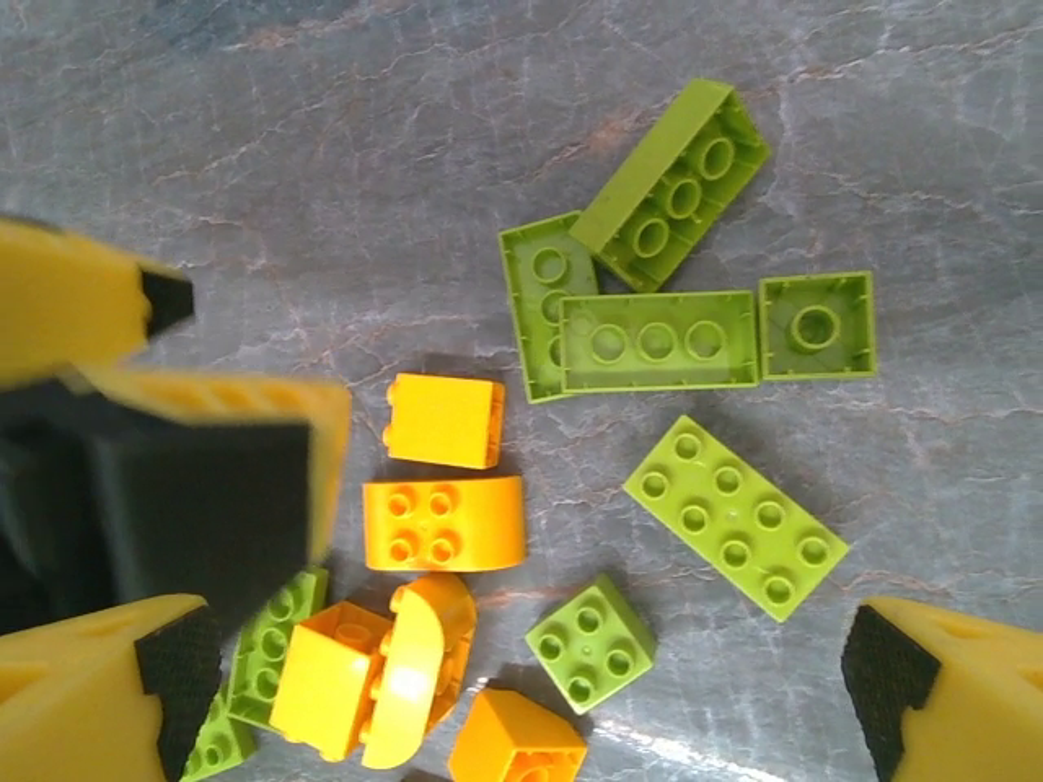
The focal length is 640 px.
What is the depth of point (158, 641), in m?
0.080
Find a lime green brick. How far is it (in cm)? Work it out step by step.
Pixel: (592, 644)
Opposite edges: (550, 678), (635, 614)
Size in pixels = √((635 - 550)² + (678 - 614)²) = 106 px
True size ≈ 3.5 cm
Distance from the camera = focal length × true size / size in pixels = 640 × 3.5 / 106 = 21.1 cm
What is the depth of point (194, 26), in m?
0.294
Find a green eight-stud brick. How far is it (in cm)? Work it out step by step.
Pixel: (770, 546)
Opposite edges: (652, 449), (815, 585)
Size in pixels = √((815 - 652)² + (585 - 449)²) = 212 px
True size ≈ 6.3 cm
Distance from the camera = focal length × true size / size in pixels = 640 × 6.3 / 212 = 19.0 cm
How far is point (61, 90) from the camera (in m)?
0.314
